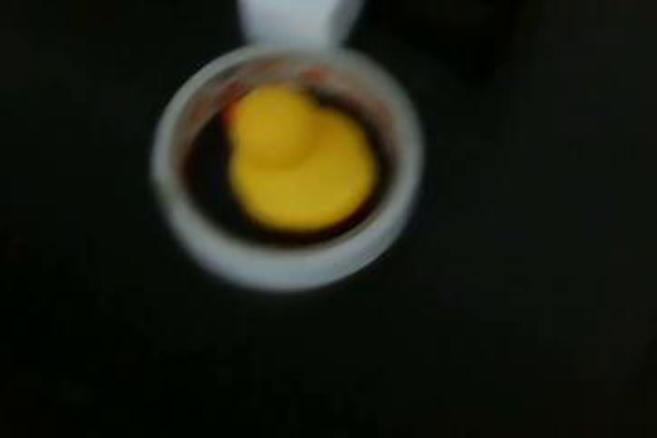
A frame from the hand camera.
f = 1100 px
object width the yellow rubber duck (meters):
0.050
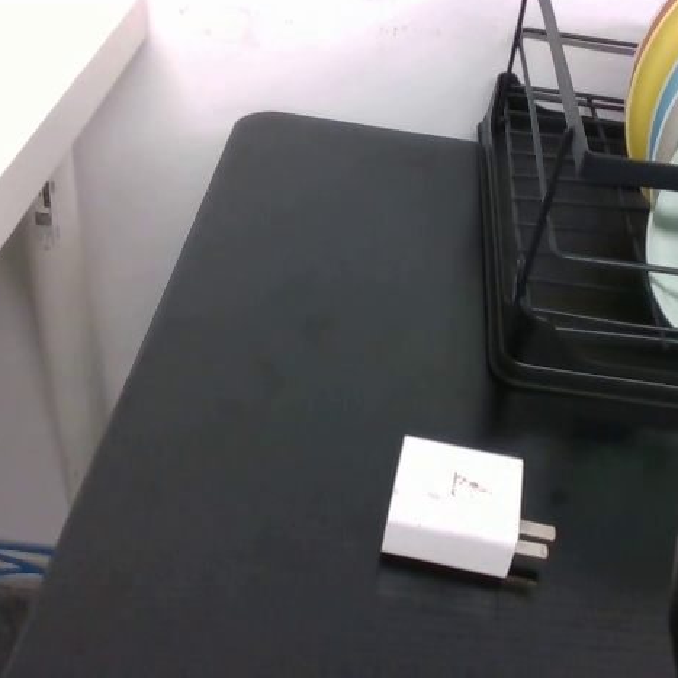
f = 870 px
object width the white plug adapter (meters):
0.051
